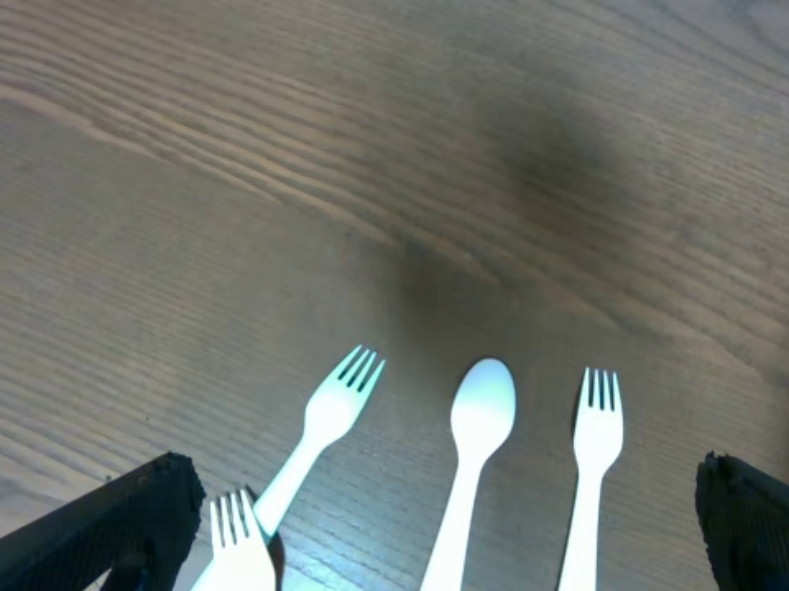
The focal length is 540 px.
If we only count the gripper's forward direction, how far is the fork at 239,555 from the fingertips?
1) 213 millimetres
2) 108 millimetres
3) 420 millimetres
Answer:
2) 108 millimetres
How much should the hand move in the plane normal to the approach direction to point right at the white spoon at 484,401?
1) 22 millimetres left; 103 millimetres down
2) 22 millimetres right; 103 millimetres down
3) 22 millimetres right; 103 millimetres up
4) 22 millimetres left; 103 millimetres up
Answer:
2) 22 millimetres right; 103 millimetres down
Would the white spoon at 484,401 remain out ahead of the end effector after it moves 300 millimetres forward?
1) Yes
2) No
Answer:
2) No
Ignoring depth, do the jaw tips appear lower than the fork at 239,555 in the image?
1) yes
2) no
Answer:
2) no
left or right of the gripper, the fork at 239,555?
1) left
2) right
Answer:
1) left
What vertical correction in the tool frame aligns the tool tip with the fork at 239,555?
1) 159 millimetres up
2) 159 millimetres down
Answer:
2) 159 millimetres down
